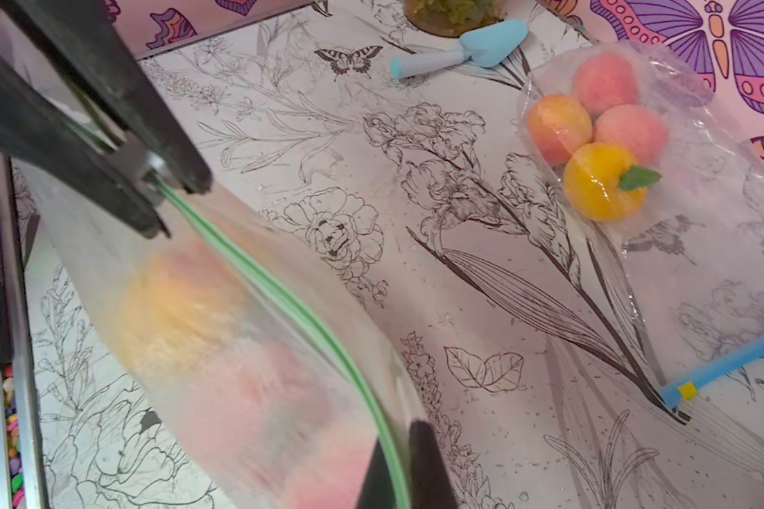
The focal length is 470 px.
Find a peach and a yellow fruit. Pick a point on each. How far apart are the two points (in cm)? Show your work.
Peach: pixel (557, 119), depth ≈ 46.7 cm
Yellow fruit: pixel (598, 163), depth ≈ 43.4 cm
Difference across the image ≈ 5.1 cm
Depth difference = 46.7 − 43.4 = 3.3 cm
Straight-line distance = √(difference across the image² + depth difference²) = √(5.1² + 3.3²) = 6.1 cm
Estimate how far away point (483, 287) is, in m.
0.43
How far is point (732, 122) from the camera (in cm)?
56.3
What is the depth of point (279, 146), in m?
0.53
